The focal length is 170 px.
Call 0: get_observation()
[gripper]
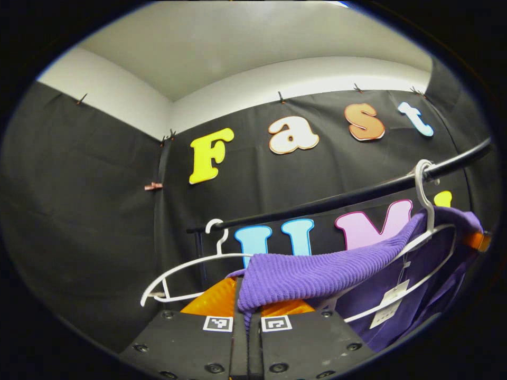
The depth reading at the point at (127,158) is 0.823 m.
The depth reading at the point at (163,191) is 0.945 m.
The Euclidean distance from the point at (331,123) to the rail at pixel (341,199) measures 0.685 m.
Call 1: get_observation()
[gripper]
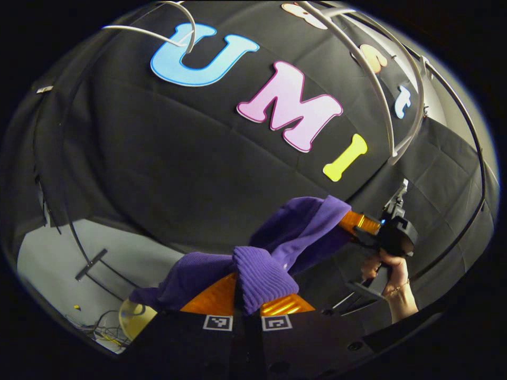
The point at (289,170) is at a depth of 0.678 m.
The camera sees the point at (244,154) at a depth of 0.611 m.
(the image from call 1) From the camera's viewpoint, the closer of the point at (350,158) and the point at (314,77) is the point at (314,77).
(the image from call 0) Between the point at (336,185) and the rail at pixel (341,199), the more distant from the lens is the point at (336,185).
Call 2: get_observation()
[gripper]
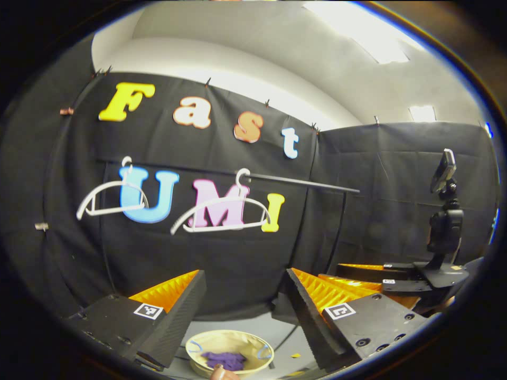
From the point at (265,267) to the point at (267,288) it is 0.232 m.
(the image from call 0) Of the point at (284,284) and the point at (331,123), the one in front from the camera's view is the point at (284,284).
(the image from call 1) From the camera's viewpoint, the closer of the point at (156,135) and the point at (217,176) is the point at (156,135).
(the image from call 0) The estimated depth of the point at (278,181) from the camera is 0.701 m.
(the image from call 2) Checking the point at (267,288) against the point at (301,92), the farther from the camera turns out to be the point at (301,92).
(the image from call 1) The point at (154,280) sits 0.679 m from the camera.
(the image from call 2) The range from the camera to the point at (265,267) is 1.090 m.
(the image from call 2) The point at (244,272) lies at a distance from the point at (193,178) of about 0.765 m.
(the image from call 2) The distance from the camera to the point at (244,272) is 1.011 m.
